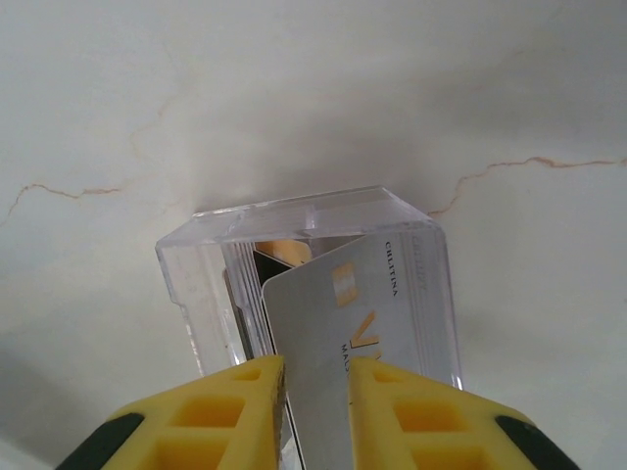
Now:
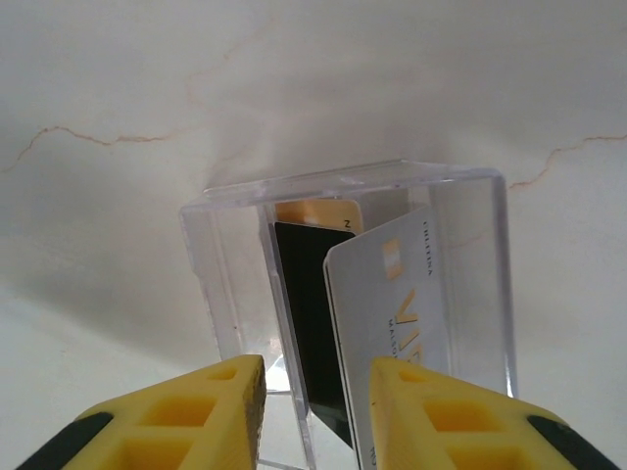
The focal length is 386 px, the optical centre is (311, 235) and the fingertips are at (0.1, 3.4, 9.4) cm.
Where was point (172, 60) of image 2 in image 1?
[116, 120]
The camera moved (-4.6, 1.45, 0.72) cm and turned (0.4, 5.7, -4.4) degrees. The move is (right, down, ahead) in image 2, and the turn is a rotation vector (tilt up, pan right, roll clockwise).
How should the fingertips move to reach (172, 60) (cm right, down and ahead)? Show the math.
In image 1: (116, 120)
Lens distortion: small
Without the rotation = (116, 120) rotated by (-0.4, -5.7, 4.4) degrees = (76, 100)
Disparity in x = 76 - 172 = -96 px
Pixels from centre = 76 - 311 = -235 px
Depth = (focal length × move right - pixels from centre × move ahead) / disparity = (386 × (-4.6) - (-235) × 0.72) / (-96) = (-1775.6 - (-169.2)) / (-96) = -1606.4 / (-96) = 16.7 cm
Right of the camera = (x - centre x) × depth / focal length = (172 - 311) × 16.7 / 386 = -6.0 cm
Down from the camera = (y - centre y) × depth / focal length = (60 - 235) × 16.7 / 386 = -7.6 cm
From the fingertips = (right, down, depth) - fingertips = (-6.0, -7.6, 16.7) - (0.1, 3.4, 9.4) = (-6.1, -11.0, 7.3) cm
Between the fingers? no
